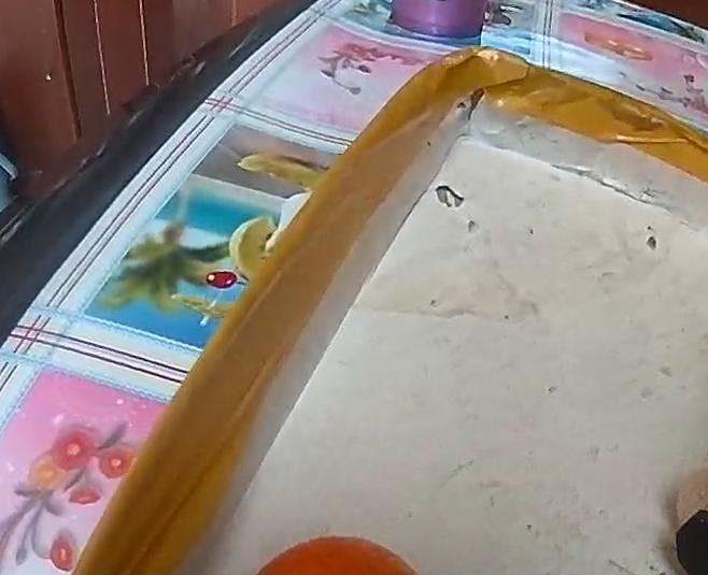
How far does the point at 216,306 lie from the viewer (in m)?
0.201

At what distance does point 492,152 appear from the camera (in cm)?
27.7

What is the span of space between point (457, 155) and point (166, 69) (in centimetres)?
133.0

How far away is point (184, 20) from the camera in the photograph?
1357 millimetres

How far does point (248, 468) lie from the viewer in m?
0.150

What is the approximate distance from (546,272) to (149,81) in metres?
1.396

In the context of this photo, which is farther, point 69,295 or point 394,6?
point 394,6

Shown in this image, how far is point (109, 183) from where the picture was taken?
0.245 m

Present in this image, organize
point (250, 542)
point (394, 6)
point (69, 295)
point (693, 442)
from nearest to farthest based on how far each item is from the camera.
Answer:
point (250, 542), point (693, 442), point (69, 295), point (394, 6)

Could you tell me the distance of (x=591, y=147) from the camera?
26.6 centimetres

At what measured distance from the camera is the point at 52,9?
120.6 centimetres

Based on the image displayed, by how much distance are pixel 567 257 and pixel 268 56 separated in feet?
0.647

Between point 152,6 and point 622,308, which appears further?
point 152,6

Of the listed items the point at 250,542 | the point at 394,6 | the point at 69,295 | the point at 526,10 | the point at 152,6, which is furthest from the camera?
the point at 152,6

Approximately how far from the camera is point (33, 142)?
4.706ft

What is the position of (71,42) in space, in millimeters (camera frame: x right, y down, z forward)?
(-588, -562, 1277)

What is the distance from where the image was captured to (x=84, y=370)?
178 millimetres

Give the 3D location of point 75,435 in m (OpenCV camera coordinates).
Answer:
(-0.074, 0.037, 0.161)

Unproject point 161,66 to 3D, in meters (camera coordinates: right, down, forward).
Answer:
(-0.424, -0.526, 1.419)

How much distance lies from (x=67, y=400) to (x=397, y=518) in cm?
9.6

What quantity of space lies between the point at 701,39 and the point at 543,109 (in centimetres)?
34.1

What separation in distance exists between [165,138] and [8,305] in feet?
0.352
